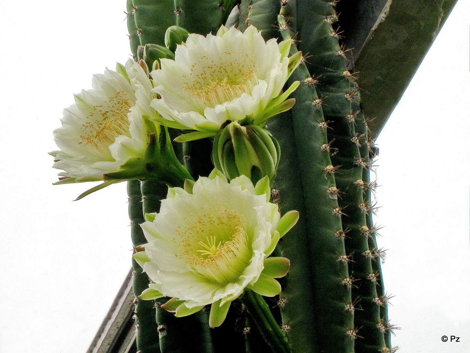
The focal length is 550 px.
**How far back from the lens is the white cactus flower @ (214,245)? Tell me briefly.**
The camera is 21.2 inches from the white cactus flower @ (214,245).

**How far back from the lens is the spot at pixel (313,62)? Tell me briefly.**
The camera is 29.6 inches from the spot at pixel (313,62).

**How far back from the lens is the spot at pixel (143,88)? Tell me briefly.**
The camera is 22.5 inches from the spot at pixel (143,88).

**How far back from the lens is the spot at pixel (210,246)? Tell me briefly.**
The camera is 21.6 inches from the spot at pixel (210,246).

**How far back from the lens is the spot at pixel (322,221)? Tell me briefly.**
The camera is 25.3 inches from the spot at pixel (322,221).

